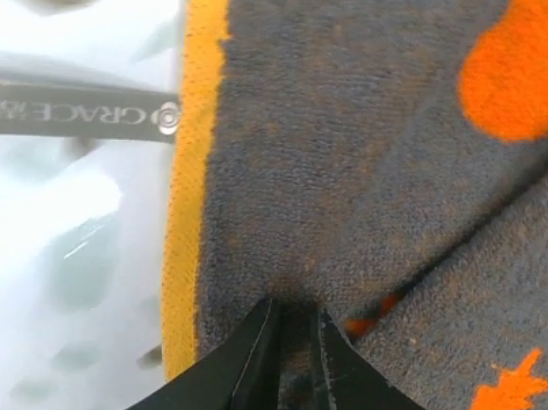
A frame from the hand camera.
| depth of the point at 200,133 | 12.9 centimeters |
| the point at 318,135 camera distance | 13.2 centimeters |
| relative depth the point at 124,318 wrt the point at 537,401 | -2.6 centimeters |
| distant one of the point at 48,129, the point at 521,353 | The point at 521,353 |
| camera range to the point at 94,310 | 14.5 centimeters |
